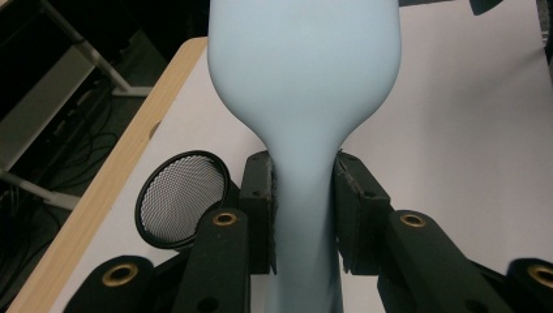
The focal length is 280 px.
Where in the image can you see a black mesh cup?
(183, 196)

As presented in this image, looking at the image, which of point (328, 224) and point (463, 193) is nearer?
point (328, 224)

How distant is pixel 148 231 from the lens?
9.13 inches

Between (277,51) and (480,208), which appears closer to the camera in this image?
(277,51)

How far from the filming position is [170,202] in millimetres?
273

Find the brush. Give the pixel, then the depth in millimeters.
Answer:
(303, 72), 79 millimeters

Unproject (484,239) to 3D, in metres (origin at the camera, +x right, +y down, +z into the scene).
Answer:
(0.180, 0.072, 0.241)

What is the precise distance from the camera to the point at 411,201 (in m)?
0.275

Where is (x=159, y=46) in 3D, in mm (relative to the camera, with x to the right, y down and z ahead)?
(-616, -586, 1504)

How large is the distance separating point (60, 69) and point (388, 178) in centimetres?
176.4

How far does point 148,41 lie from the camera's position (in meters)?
2.104

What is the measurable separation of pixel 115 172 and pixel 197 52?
282 millimetres

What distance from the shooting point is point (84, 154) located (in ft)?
5.208

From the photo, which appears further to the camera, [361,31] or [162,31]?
[162,31]

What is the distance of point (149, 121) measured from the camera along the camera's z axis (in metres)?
0.498

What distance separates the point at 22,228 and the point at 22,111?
1.826 feet

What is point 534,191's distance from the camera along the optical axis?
250mm

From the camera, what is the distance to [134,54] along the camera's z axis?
2.054 meters

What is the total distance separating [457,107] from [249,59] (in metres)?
0.318
